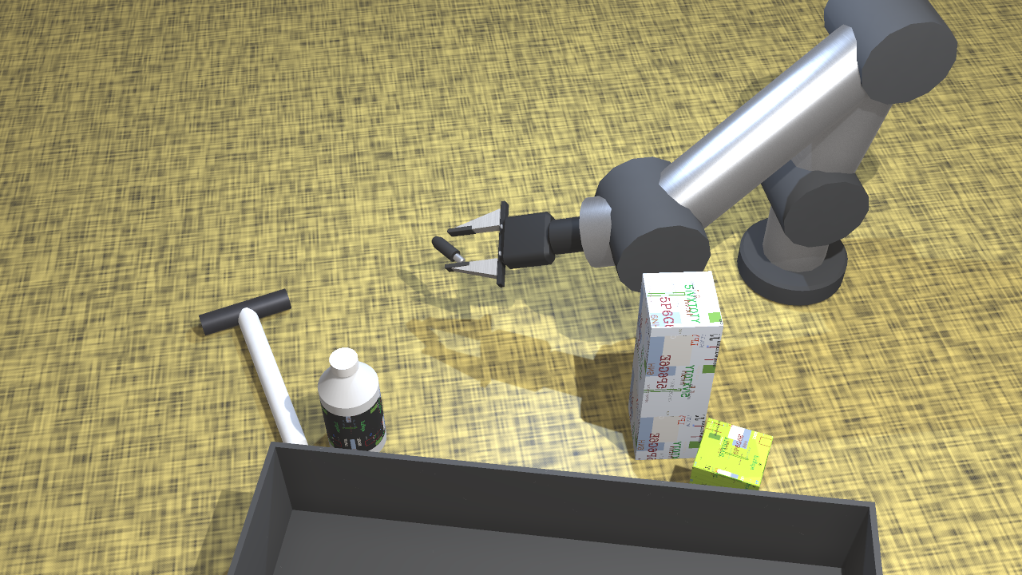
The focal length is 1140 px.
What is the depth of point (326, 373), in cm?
122.6
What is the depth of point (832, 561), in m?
1.176
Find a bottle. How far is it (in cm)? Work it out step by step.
Position in the image: (351, 403)
Edges: (321, 405), (380, 396)
Apparent size = √((380 - 321)² + (405 - 396)²) = 60 px
True size ≈ 6.3 cm
Distance = focal length × true size / apparent size = 1140 × 6.3 / 60 = 119.7 cm
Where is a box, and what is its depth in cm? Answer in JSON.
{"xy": [673, 363], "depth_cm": 115.8}
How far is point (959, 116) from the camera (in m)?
1.696
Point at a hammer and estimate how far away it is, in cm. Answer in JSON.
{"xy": [261, 354], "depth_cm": 135.9}
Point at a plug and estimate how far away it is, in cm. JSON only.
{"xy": [447, 249], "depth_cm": 134.7}
